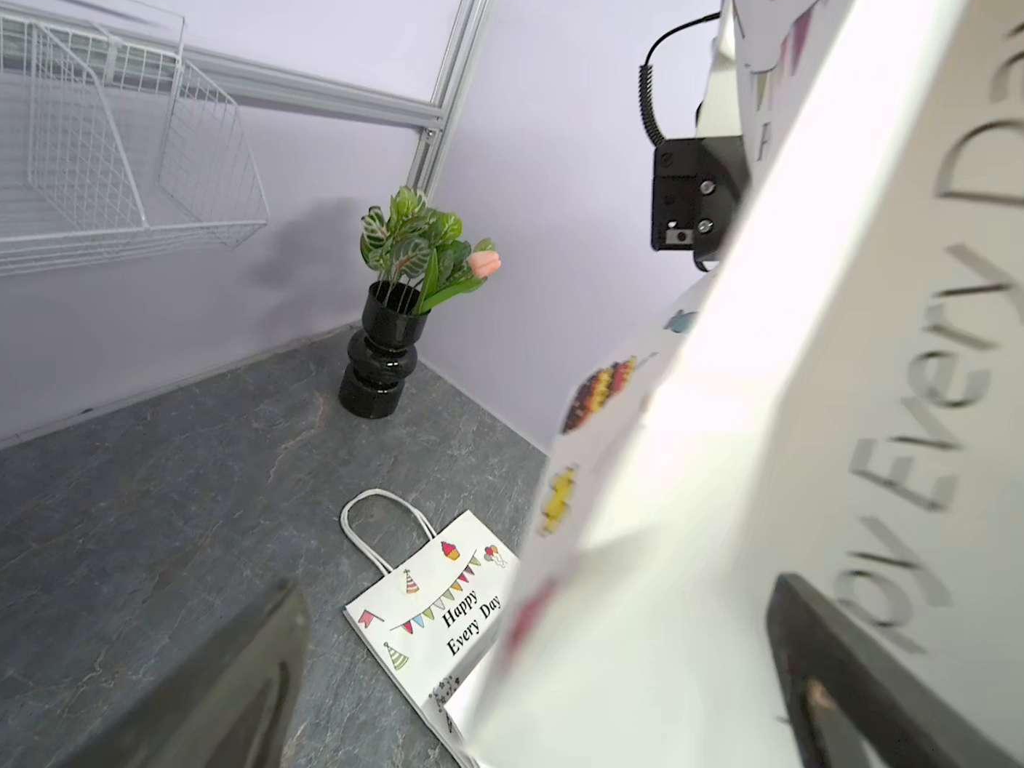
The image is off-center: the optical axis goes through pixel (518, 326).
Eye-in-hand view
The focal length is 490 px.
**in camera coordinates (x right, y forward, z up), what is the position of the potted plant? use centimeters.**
[-13.8, 67.9, 7.6]

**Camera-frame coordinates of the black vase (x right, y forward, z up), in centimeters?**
[-20.8, 70.9, -4.3]

